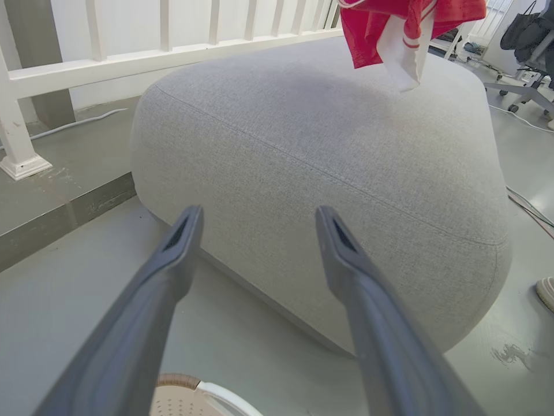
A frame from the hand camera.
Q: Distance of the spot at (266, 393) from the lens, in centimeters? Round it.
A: about 42 cm
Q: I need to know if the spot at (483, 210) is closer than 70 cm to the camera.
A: yes
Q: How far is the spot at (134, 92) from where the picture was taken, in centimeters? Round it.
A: about 89 cm
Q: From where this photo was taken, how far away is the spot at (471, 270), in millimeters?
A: about 298 mm
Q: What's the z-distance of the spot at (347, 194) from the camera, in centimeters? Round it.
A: about 31 cm
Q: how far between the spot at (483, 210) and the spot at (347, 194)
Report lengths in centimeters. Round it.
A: about 14 cm
